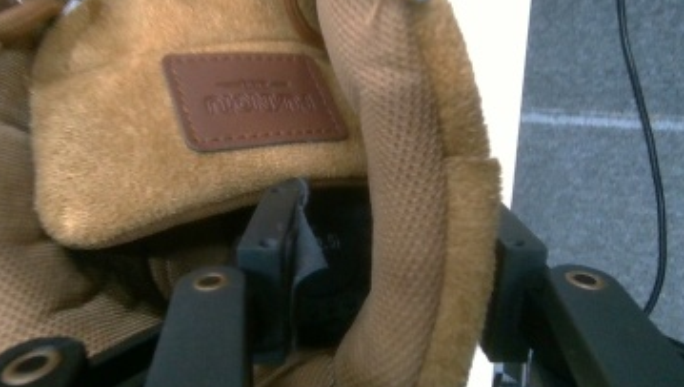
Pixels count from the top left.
Which is closest to the camera between pixel (235,172) and pixel (557,224)? Reply in plain English.
I'd say pixel (235,172).
Which is closest to the camera between pixel (585,288) and pixel (2,290)? Reply in plain English.
I'd say pixel (585,288).
Which is closest to the camera between pixel (557,40) and pixel (383,161)? Reply in plain English.
I'd say pixel (383,161).
Quick one: depth of pixel (174,122)? Roughly is fine. Reply in plain English.
About 107 millimeters.
